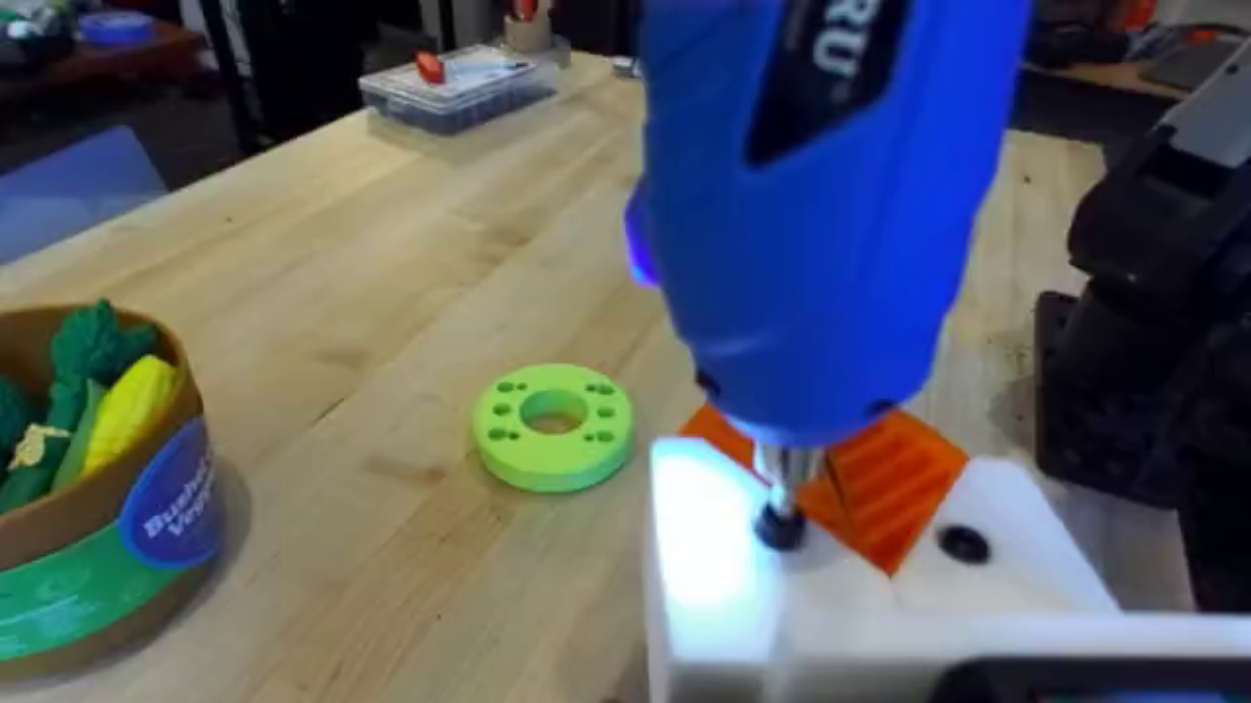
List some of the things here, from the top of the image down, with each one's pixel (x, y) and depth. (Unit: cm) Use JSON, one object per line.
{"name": "clear plastic box", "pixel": [483, 82], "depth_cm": 78.0}
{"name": "blue chair", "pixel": [104, 176], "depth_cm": 143.2}
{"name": "blue electric screwdriver", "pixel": [816, 178], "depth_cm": 8.5}
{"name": "green toy broccoli", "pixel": [88, 344], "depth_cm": 27.9}
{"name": "yellow toy corn", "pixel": [124, 413], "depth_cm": 27.0}
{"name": "green plastic ring", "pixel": [599, 440], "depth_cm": 38.3}
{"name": "toy vegetable basket", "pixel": [92, 567], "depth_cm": 25.8}

